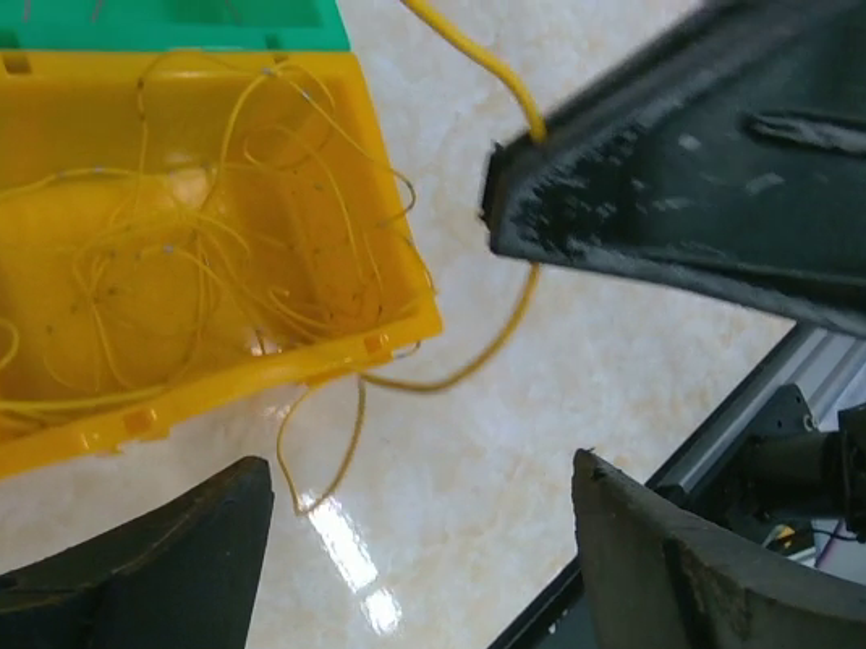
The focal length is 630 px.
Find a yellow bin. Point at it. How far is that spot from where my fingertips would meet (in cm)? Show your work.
Where the fingertips would meet: pixel (418, 471), depth ≈ 14.9 cm
Yellow bin: pixel (141, 241), depth ≈ 27.3 cm
Forward = object depth − fingertip depth = 27.3 − 14.9 = 12.4 cm
Right of the fingertips ≈ -11.9 cm
Down from the fingertips ≈ -8.3 cm
Total distance = √(forward² + right² + down²) = √(12.4² + (-11.9)² + (-8.3)²) = 19.1 cm
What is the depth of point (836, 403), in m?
0.577
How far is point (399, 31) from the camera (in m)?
0.374
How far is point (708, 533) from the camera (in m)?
0.095
